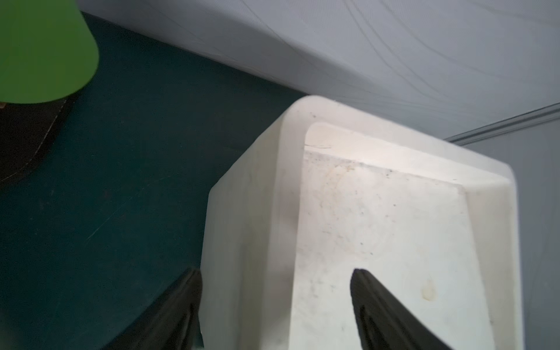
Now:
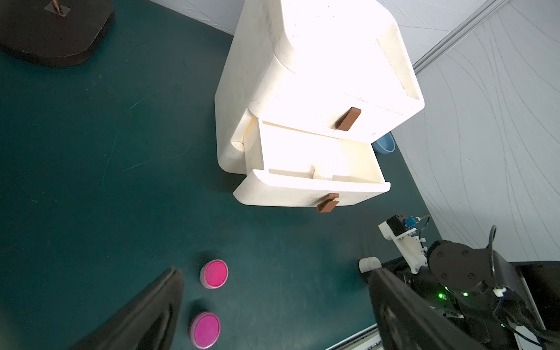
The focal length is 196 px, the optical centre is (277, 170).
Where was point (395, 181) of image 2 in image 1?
hidden
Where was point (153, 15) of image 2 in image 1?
[141, 64]
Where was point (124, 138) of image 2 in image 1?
[75, 291]
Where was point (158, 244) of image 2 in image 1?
out of view
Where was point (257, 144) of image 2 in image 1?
out of view
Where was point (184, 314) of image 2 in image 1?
out of view
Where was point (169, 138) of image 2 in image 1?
[136, 278]
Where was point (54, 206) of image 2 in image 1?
out of view
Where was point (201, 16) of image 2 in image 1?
[212, 50]
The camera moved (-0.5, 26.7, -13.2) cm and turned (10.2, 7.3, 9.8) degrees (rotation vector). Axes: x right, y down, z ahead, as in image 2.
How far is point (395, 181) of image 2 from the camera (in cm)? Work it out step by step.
In image 1: hidden, so can't triangulate
Estimated depth: about 64.6 cm
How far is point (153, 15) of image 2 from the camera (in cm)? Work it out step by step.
In image 1: (141, 64)
Lens distortion: small, but non-square pixels can throw off triangulation
Estimated depth: about 44.7 cm
